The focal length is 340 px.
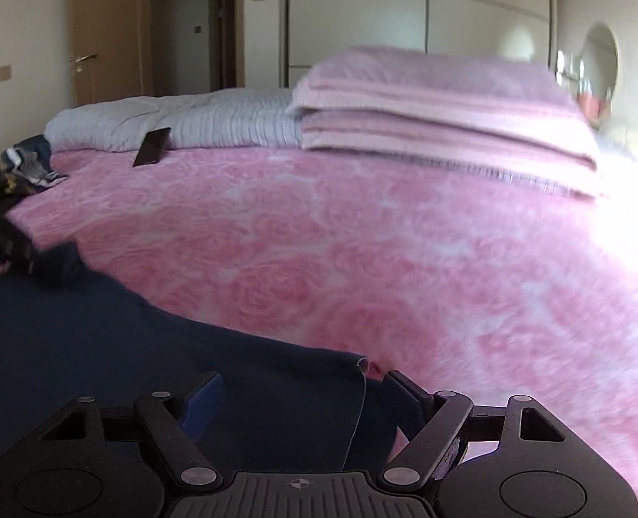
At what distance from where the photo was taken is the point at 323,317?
0.278 metres

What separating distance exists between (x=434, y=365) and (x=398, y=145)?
616mm

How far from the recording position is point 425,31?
65.25 inches

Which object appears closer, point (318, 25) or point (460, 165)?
point (460, 165)

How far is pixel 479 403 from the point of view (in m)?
0.201

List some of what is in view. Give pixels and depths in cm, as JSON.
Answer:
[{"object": "dark phone", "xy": [153, 147], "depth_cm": 77.1}, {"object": "patterned garment", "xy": [18, 172], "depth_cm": 55.9}, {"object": "grey-white quilt", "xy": [190, 121], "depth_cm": 81.1}]

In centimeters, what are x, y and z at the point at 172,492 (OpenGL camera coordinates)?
(-2.7, -4.3, -4.9)

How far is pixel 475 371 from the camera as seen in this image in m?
0.228

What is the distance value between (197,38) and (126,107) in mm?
1961

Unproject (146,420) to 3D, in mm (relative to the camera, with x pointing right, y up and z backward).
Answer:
(-42, -39, -70)

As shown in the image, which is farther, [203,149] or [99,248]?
[203,149]

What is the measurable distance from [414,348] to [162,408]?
0.208 metres

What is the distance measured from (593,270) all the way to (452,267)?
0.254m

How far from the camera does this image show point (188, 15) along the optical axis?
2190 mm

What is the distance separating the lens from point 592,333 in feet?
0.882

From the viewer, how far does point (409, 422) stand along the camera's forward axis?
0.103 meters

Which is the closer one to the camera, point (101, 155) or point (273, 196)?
point (273, 196)

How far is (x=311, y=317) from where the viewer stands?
0.277 metres
